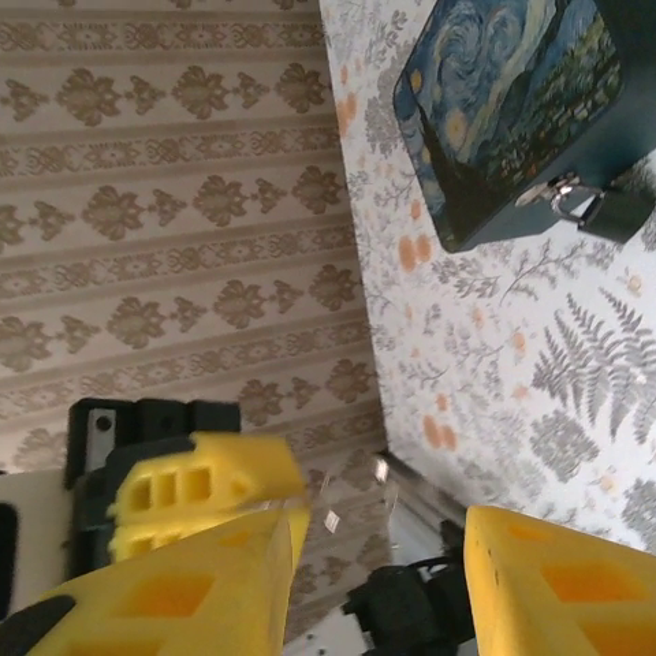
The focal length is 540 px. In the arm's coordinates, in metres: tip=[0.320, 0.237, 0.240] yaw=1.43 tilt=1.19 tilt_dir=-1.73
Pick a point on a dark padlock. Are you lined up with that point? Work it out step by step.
Dark padlock: pixel (610, 209)
Spot straight below the gripper: right of the image
Gap right in the image: about -0.151 m
Gap up in the image: about 0.011 m
Image right, in the arm's axes = (cos(yaw), sin(yaw)) = (cos(1.43), sin(1.43)) = (0.140, 0.990)
Image up, in the arm's axes = (-sin(yaw), cos(yaw)) = (-0.990, 0.140)
Move = gap right * image right + gap up * image up = -0.151 * (0.140, 0.990) + 0.011 * (-0.990, 0.140) = (-0.032, -0.148) m
New position = tip + move = (0.320, 0.237) + (-0.032, -0.148) = (0.288, 0.089) m
Length of the move = sqrt((-0.032)^2 + (-0.148)^2) = 0.151 m
Lined up (within 0.02 m)? 0.151 >= 0.02, so no
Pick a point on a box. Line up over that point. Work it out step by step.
Box: pixel (532, 96)
Spot straight below the gripper: right of the image
Gap right in the image: about -0.160 m
Gap up in the image: about 0.067 m
Image right, in the arm's axes = (cos(yaw), sin(yaw)) = (cos(1.43), sin(1.43)) = (0.140, 0.990)
Image up, in the arm's axes = (-sin(yaw), cos(yaw)) = (-0.990, 0.140)
Move = gap right * image right + gap up * image up = -0.160 * (0.140, 0.990) + 0.067 * (-0.990, 0.140) = (-0.089, -0.149) m
New position = tip + move = (0.320, 0.237) + (-0.089, -0.149) = (0.231, 0.088) m
Length of the move = sqrt((-0.089)^2 + (-0.149)^2) = 0.174 m
Lined up before moving (within 0.02 m)? 0.174 >= 0.02, so no
